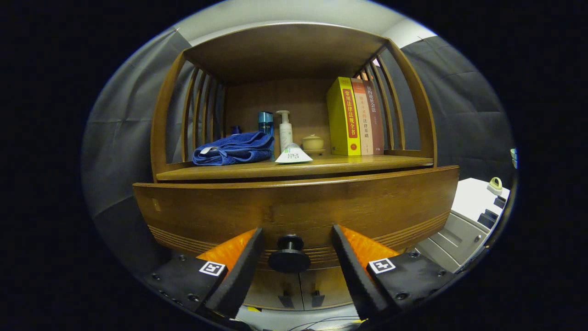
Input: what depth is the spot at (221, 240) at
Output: Somewhere near 158 millimetres.
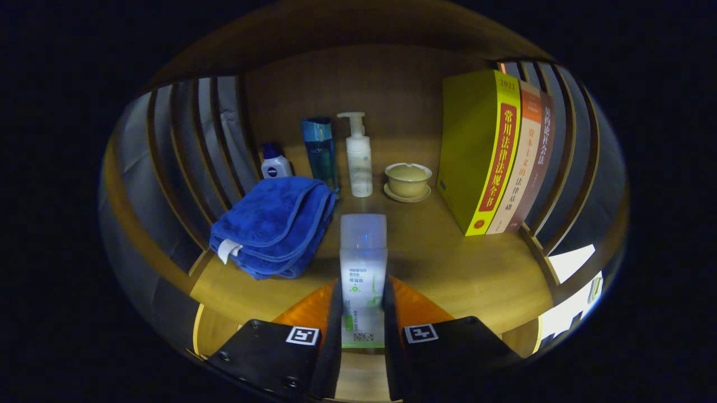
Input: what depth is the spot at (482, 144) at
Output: Somewhere near 178 millimetres.
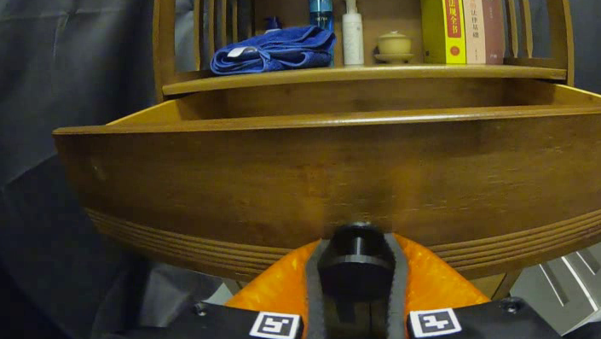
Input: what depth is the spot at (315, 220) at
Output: Somewhere near 165 millimetres.
